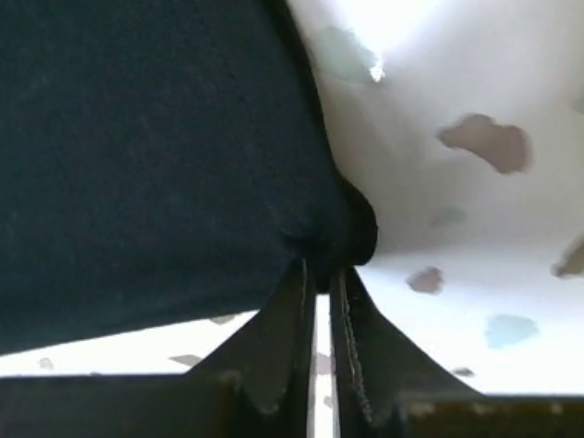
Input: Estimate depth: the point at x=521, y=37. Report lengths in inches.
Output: 4.4 inches
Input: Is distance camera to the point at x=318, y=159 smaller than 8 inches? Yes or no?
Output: yes
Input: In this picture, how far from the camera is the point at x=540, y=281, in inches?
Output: 5.6 inches
